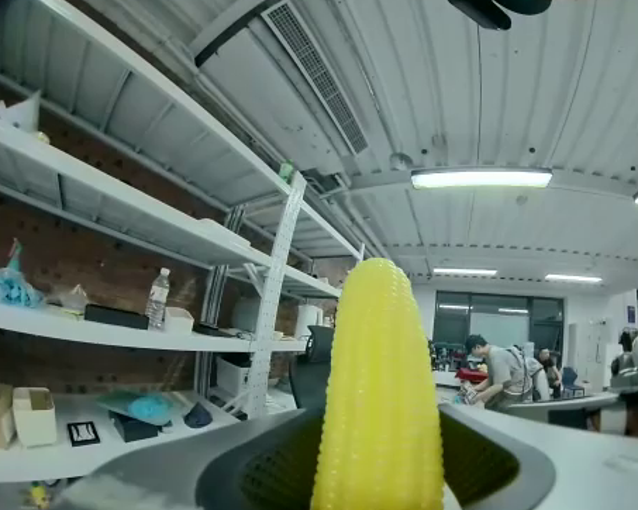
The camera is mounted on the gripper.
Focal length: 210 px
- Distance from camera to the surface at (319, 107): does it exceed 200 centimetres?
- No.
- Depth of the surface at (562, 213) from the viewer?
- Its depth is about 158 centimetres.
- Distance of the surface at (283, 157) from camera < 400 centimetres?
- Yes.
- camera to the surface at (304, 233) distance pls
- The camera is 175 centimetres from the surface at (304, 233).
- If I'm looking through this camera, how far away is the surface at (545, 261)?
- 228 centimetres.
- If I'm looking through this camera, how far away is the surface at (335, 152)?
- It's about 181 centimetres away.
